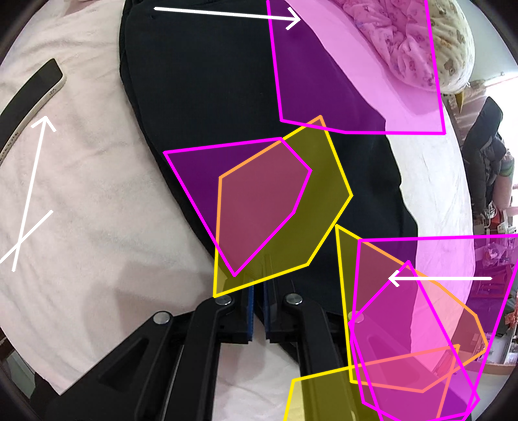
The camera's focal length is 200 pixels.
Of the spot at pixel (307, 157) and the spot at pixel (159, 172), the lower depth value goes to the spot at pixel (159, 172).
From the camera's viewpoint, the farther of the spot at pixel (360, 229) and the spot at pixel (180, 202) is the spot at pixel (360, 229).
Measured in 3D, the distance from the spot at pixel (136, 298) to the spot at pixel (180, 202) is 7 cm.
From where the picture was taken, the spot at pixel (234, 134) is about 12 cm away.
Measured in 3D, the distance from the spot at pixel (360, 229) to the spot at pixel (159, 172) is 16 cm.
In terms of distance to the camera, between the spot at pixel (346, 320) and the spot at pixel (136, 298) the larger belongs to the spot at pixel (136, 298).
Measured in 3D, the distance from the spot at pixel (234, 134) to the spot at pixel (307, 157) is 6 cm.
